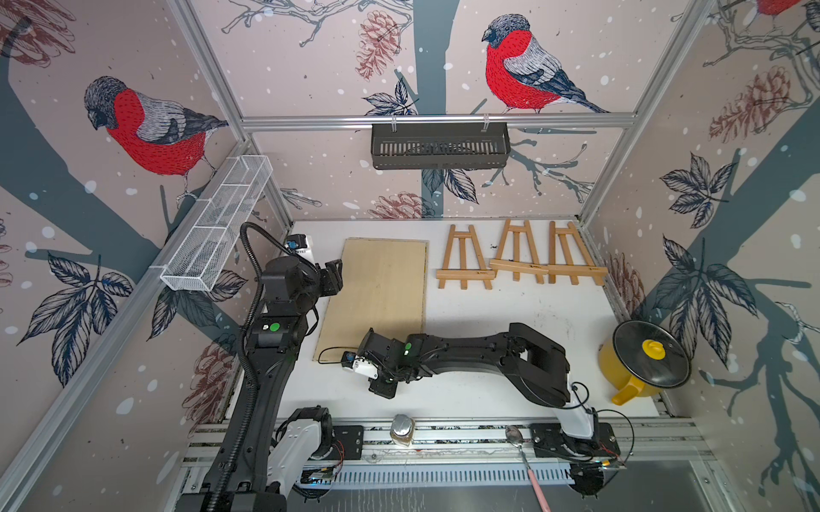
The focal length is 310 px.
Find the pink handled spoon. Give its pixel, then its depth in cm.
(514, 434), 76.9 cm
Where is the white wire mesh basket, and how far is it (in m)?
(193, 266), 0.707 m
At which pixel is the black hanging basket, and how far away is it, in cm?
(393, 149), 95.3 cm
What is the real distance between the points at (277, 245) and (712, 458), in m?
1.10
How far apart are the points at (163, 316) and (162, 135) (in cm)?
40.8
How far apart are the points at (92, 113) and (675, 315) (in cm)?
133.6
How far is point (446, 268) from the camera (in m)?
1.08
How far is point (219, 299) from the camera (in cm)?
87.5
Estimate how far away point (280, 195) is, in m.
1.18
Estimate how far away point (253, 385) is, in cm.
45.0
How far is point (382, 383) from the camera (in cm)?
73.5
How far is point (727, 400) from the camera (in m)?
0.67
